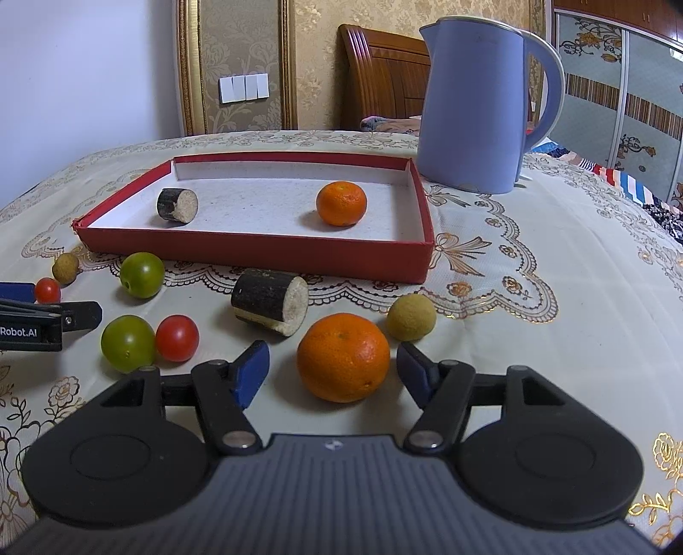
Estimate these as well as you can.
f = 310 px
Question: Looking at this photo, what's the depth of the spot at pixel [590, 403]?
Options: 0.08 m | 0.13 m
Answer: 0.13 m

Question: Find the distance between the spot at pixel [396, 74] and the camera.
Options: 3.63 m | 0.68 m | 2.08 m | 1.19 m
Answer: 1.19 m

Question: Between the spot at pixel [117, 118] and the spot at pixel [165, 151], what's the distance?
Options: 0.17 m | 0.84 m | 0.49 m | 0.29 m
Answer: 0.49 m

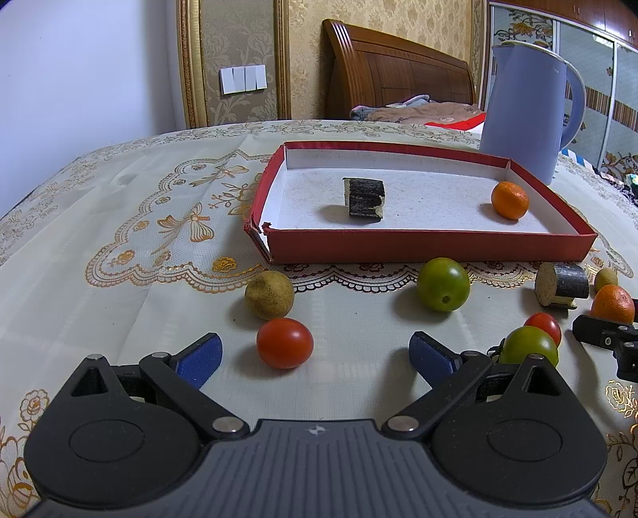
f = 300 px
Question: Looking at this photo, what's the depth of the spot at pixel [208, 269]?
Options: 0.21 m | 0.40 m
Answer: 0.21 m

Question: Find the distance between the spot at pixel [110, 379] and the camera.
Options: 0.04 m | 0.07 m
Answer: 0.07 m

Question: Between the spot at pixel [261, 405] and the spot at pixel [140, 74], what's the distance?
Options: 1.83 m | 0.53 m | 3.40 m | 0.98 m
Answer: 0.98 m

